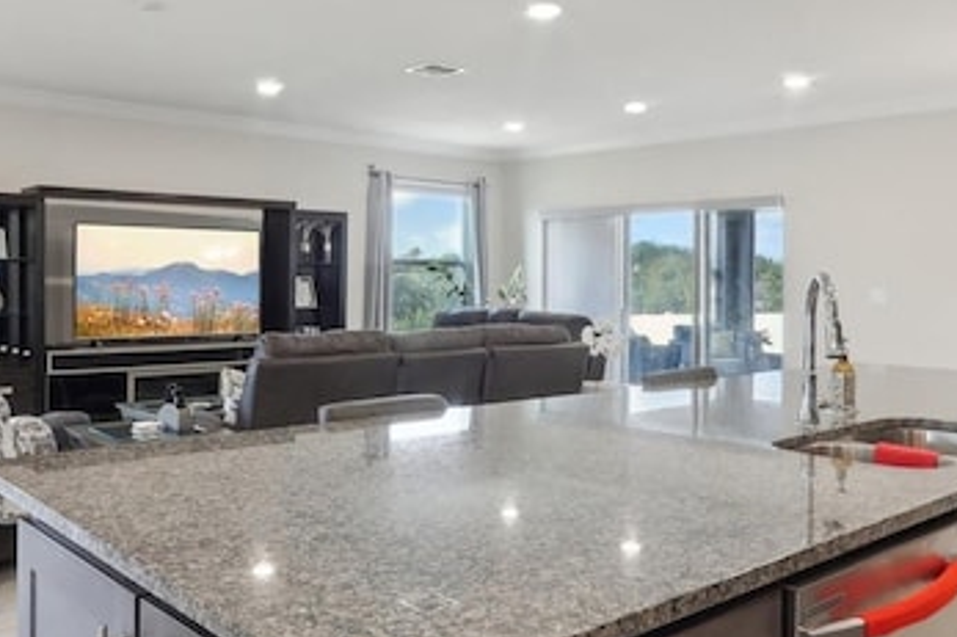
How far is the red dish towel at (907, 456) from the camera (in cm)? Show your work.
Edge pixels: (872, 452), (941, 461)
Physical size ≈ 15.1 cm
Size in pixels = sqrt((941 - 872)^2 + (461 - 452)^2) = 70 px
Focal length ≈ 920 px
Depth = focal length * physical size / size in pixels = 920 * 15.1 / 70 = 198.5 cm
